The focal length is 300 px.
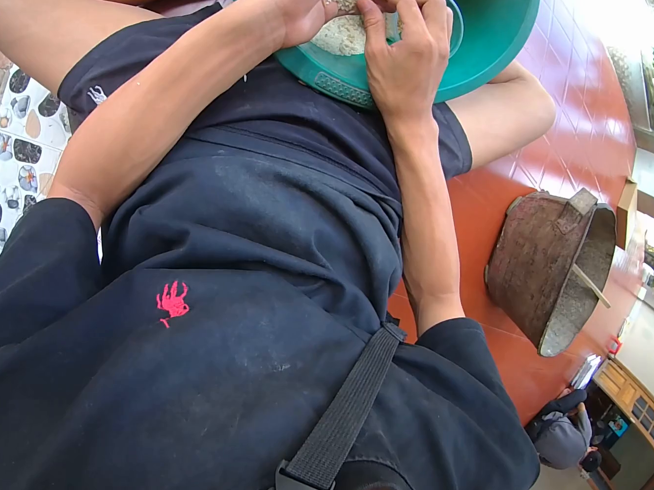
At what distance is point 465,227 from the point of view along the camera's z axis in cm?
55.3

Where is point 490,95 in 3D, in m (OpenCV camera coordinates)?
(0.238, -0.209, 0.343)

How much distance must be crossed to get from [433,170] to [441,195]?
0.102ft

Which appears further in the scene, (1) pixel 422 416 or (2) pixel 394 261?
(2) pixel 394 261

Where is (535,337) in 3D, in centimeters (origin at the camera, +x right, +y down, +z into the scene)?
(42.2, 17.5, 47.3)

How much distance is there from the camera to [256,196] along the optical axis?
210 millimetres

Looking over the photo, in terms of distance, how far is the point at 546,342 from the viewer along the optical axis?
55.5 cm

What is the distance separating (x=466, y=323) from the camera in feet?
1.002

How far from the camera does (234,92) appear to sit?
0.773ft

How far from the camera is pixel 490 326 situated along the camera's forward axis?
680mm

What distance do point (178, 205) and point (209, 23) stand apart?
0.138 metres

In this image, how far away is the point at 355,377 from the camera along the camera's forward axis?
0.183 meters

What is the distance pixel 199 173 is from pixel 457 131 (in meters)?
0.298

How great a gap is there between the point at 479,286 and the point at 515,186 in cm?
24.2

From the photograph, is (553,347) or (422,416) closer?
(422,416)

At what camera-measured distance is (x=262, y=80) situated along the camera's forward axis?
0.239 metres

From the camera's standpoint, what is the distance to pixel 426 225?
0.311m

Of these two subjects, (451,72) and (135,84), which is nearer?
(135,84)

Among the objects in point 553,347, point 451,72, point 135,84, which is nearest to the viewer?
point 135,84

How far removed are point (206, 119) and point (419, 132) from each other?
7.51 inches

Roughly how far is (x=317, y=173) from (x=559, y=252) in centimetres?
47.4

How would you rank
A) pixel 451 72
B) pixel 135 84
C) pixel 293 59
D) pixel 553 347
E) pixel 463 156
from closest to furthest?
pixel 135 84 → pixel 293 59 → pixel 451 72 → pixel 463 156 → pixel 553 347

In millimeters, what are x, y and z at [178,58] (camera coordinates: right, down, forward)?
(-99, -134, 163)
